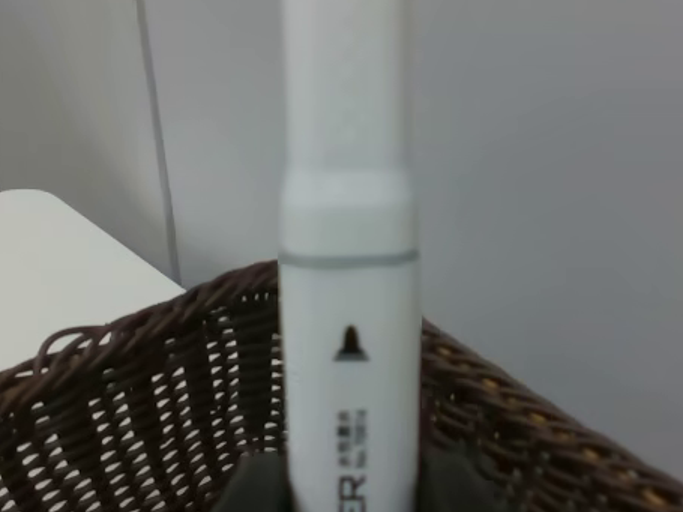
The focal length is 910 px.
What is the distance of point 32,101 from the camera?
712mm

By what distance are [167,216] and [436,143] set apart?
265 mm

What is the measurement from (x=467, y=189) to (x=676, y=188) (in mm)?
103

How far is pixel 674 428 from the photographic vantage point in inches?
15.73

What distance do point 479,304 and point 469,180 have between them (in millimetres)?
64

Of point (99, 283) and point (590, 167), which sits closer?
point (590, 167)

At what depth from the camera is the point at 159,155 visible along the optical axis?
61.0 cm

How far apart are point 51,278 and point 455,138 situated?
0.26 meters

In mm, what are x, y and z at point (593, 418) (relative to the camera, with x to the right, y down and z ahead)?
(118, 76, 431)

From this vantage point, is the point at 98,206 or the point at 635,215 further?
the point at 98,206

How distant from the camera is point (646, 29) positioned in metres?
0.34

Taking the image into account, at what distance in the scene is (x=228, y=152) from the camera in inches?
21.55

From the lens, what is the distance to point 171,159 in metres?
0.60

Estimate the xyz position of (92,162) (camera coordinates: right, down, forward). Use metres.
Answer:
(-0.187, -0.070, 0.686)

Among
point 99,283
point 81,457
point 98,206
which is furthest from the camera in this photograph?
point 98,206

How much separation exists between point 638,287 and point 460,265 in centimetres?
9.4

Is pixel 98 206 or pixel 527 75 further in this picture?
pixel 98 206

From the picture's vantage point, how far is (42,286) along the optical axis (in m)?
0.53

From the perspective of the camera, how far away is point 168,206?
2.077 ft

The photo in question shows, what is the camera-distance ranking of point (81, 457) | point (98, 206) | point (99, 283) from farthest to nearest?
point (98, 206), point (99, 283), point (81, 457)

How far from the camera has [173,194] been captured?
622 millimetres

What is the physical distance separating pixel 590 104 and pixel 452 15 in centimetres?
7.3

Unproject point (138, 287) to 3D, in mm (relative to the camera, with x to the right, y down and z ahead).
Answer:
(-120, 19, 538)
